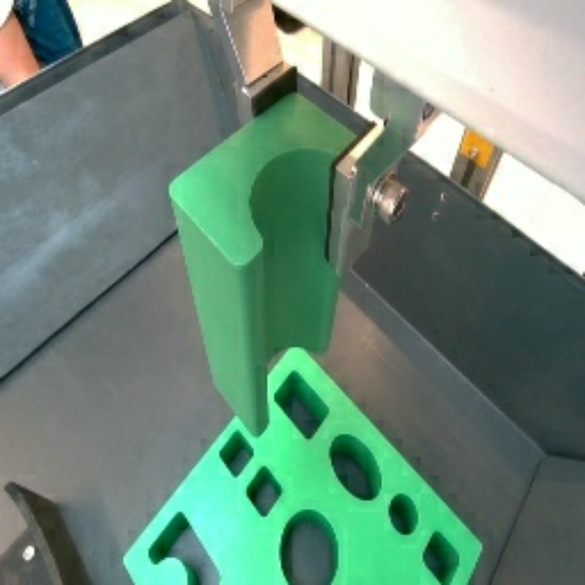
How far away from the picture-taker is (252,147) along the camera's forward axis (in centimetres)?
12.3

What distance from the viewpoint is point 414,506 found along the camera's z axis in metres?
0.332

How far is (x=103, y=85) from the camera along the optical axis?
0.448m

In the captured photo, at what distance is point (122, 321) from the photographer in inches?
18.85

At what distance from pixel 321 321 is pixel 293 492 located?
212 millimetres

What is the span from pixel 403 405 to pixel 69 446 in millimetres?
390

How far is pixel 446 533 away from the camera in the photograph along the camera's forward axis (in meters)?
0.320

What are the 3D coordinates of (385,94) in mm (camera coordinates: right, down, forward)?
(29, -43, 103)

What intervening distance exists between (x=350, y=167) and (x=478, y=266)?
1.001 feet

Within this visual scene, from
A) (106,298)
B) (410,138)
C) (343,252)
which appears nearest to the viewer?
(410,138)

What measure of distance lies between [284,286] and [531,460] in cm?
39.0

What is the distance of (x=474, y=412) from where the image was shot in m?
0.419

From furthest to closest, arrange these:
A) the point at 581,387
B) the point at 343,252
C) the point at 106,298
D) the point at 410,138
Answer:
the point at 106,298 → the point at 581,387 → the point at 343,252 → the point at 410,138

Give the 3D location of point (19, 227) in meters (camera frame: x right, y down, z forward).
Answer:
(-0.315, -0.058, 0.417)

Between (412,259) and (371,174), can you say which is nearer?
(371,174)

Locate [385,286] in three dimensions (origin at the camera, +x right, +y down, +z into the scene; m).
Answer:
(0.132, -0.005, 0.476)

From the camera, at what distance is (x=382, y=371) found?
44.4 centimetres

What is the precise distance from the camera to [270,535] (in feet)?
1.055

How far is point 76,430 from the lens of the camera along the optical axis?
0.415m

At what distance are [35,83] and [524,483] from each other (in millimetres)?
639

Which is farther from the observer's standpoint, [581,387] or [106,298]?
[106,298]

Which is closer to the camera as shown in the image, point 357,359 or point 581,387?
point 581,387

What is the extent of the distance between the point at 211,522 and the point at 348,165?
0.988 feet
